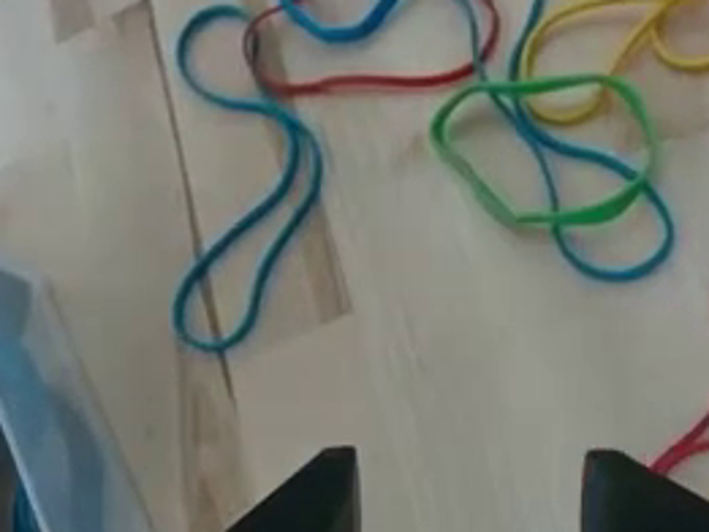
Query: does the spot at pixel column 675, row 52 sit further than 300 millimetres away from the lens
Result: no
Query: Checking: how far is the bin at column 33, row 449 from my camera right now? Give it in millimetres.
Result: 234 millimetres
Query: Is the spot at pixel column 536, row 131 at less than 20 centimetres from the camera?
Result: no
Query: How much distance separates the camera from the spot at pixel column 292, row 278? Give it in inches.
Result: 10.8 inches
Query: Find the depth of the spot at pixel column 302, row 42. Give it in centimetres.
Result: 30.6 centimetres
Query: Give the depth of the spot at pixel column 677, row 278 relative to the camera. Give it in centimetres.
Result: 22.9 centimetres
